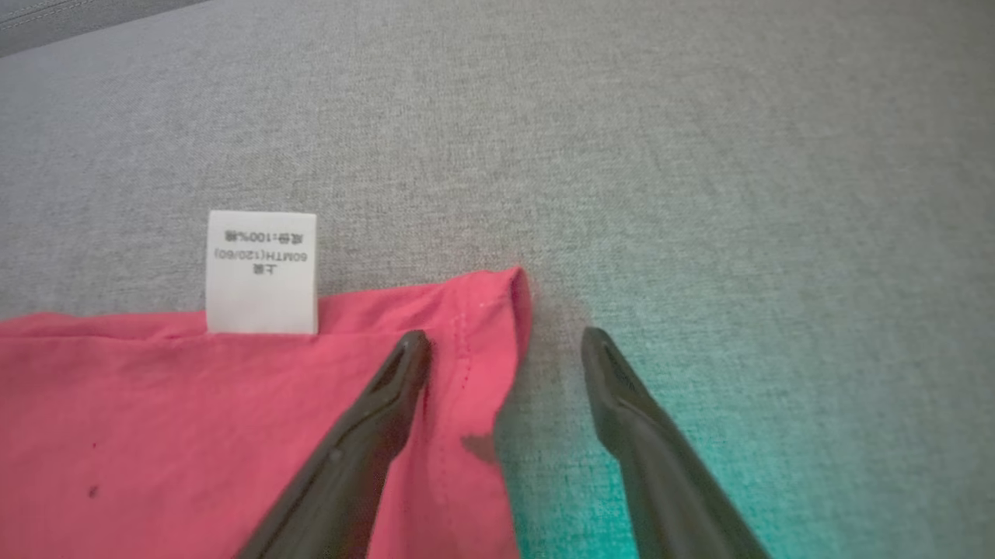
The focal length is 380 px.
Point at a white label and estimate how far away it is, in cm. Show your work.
Pixel: (260, 241)
Edges: (261, 212), (261, 332)
Span in the image = 332 - 212 = 120 px
Physical span: about 3.1 cm
Distance from the camera = focal length * physical span / span in the image = 380 * 3.1 / 120 = 9.8 cm
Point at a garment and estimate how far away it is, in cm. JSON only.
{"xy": [167, 418], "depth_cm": 9.7}
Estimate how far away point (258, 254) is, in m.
0.10
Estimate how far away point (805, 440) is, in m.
0.09
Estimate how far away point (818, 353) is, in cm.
9.8
